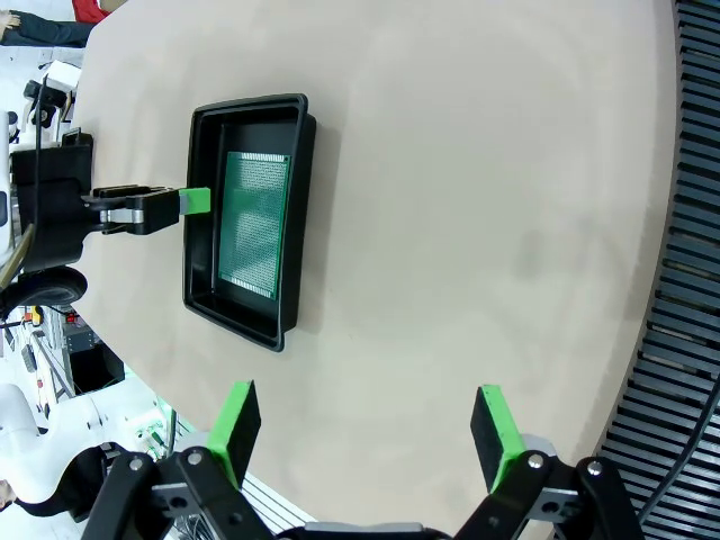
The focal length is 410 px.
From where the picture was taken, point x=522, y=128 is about 20.8 cm away.
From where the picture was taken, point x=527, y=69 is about 20.0 cm away.
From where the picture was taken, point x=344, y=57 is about 26.6 cm away.
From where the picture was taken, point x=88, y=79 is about 57.5 cm away.
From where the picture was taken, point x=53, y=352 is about 178.2 cm away.
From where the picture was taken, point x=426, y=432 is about 26.8 cm away.
